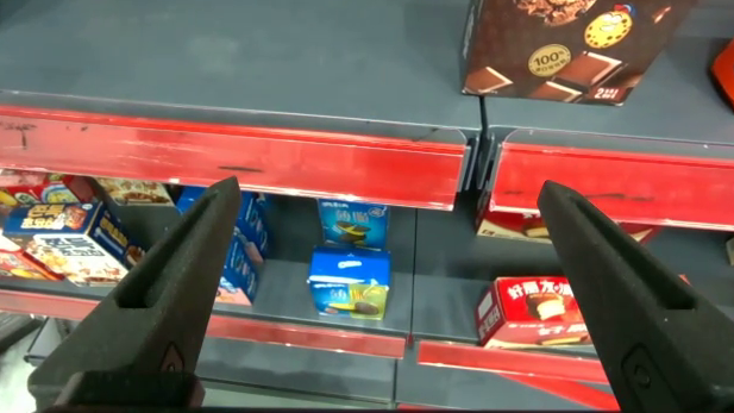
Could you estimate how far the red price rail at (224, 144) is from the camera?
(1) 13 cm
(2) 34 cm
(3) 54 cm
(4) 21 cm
(4)
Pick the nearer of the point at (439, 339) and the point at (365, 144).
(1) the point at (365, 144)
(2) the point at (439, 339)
(1)
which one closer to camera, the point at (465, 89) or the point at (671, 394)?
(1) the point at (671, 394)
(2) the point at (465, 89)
(1)
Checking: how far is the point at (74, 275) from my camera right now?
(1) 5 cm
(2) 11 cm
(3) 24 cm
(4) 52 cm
(4)
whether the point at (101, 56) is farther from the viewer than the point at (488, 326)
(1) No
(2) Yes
(1)
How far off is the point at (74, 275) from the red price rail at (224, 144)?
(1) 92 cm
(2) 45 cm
(2)
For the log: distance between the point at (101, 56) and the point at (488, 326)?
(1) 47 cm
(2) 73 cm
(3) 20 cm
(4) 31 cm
(1)
